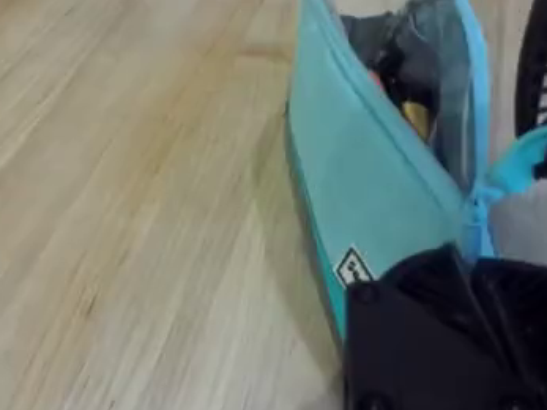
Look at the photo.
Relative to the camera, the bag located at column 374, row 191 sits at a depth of 20.8 cm.
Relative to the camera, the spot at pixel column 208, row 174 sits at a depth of 33.9 cm.
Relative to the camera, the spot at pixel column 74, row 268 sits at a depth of 30.1 cm.
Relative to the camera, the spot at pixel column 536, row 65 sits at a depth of 16.7 cm.
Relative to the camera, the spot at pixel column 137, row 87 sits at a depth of 38.0 cm.
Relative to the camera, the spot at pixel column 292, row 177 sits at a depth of 33.7 cm.
